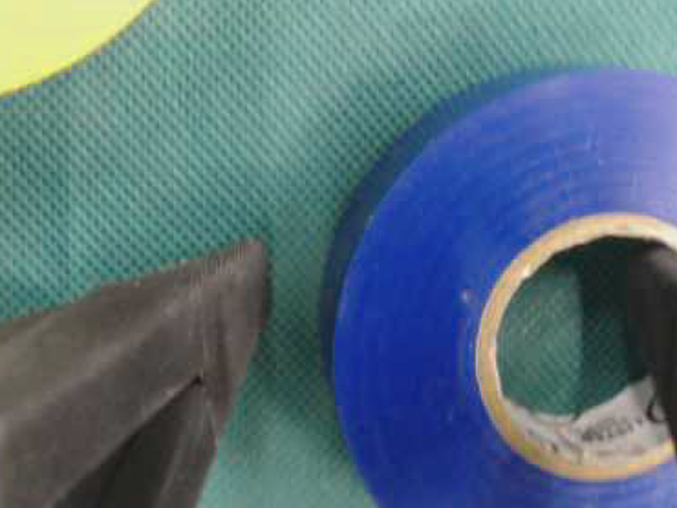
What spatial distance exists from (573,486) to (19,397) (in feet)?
0.272

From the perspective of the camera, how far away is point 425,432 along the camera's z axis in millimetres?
153

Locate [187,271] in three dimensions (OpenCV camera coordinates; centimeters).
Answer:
(-1.9, 0.2, 14.7)

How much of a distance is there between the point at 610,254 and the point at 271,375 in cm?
5.2

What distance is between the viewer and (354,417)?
0.151m

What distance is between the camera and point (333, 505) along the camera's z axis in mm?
175

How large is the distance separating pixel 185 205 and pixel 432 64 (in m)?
0.039

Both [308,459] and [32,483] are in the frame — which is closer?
[32,483]

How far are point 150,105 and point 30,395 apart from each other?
0.208ft

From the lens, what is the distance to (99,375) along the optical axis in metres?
0.112

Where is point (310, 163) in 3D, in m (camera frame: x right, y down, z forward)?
(-0.004, -0.013, 0.163)

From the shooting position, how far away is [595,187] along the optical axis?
0.149 metres

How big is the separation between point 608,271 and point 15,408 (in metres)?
0.098

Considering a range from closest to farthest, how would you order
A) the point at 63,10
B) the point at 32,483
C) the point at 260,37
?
the point at 32,483, the point at 63,10, the point at 260,37

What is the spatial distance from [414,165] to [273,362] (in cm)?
4.0

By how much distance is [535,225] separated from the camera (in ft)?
0.489

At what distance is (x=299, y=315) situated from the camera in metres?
0.167

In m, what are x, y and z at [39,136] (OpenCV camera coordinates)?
(-0.040, -0.016, 0.156)

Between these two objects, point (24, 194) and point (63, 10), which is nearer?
point (63, 10)

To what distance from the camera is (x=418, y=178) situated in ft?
0.480

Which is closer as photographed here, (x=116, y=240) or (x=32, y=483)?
(x=32, y=483)

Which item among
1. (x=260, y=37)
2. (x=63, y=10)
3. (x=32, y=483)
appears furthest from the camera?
(x=260, y=37)

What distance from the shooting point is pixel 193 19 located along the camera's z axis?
0.156m
